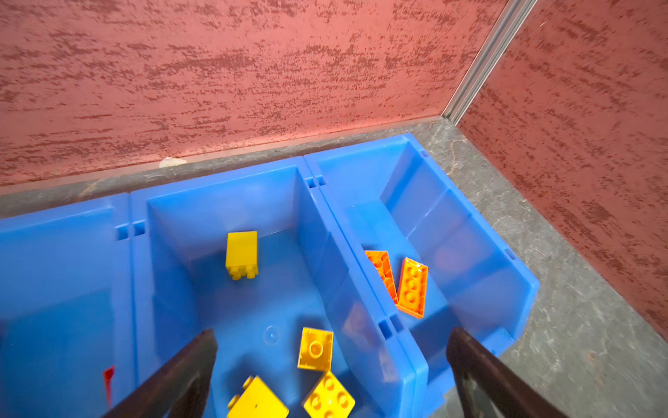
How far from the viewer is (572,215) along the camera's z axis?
1.484ft

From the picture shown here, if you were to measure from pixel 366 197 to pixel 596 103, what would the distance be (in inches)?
16.36

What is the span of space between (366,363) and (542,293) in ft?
1.039

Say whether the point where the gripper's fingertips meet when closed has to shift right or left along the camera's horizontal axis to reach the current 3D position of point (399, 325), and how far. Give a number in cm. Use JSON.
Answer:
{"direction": "right", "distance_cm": 5.0}

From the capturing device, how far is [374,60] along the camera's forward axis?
40.3 centimetres

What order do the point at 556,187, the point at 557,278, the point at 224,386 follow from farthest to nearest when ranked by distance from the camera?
the point at 556,187 → the point at 557,278 → the point at 224,386

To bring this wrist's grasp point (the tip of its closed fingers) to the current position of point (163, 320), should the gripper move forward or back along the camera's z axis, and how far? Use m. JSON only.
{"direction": "forward", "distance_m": 0.069}

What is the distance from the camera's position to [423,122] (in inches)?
21.10

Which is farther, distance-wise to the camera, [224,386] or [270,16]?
[270,16]

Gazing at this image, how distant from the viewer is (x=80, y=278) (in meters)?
0.220

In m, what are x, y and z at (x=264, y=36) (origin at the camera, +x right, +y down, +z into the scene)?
(-0.087, -0.206, 0.304)

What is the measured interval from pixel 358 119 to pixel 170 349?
45.6cm

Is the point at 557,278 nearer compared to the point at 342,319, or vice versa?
the point at 342,319

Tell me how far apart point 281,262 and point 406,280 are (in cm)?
16.1

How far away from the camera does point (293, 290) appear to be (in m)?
0.280

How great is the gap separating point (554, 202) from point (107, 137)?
771mm

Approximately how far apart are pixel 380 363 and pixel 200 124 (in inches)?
14.69

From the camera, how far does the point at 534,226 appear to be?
0.416m

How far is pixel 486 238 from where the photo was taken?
236 millimetres

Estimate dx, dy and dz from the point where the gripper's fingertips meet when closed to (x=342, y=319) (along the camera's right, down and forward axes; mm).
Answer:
(11, 51, 133)

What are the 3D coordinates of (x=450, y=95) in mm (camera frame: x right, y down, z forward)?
(290, -254, 574)

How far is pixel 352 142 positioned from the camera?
45.5cm

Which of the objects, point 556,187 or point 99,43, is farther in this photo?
point 556,187

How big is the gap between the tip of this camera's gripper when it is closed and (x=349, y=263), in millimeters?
99

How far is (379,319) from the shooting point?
0.170 m

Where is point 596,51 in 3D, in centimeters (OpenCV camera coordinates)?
(42.6, -23.4, 37.7)

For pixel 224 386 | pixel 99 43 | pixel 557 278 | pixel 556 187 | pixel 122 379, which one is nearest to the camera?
pixel 122 379
